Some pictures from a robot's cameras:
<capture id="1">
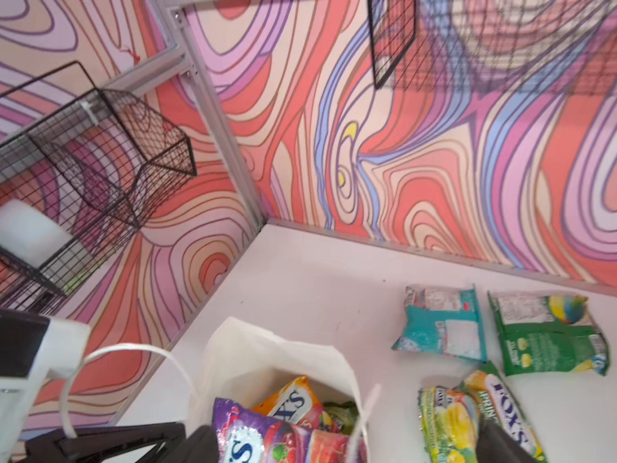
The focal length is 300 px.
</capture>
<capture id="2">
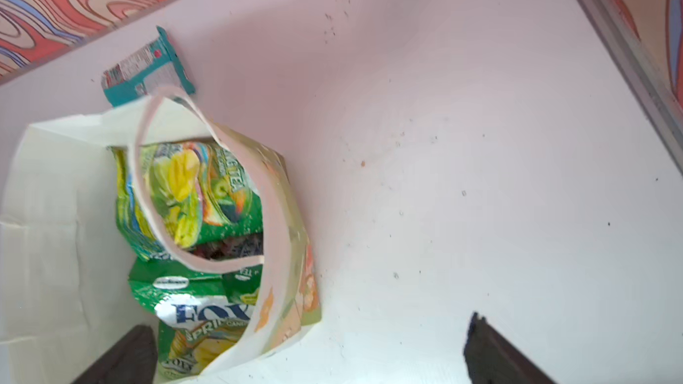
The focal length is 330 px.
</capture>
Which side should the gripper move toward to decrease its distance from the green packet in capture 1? right
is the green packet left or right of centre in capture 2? left
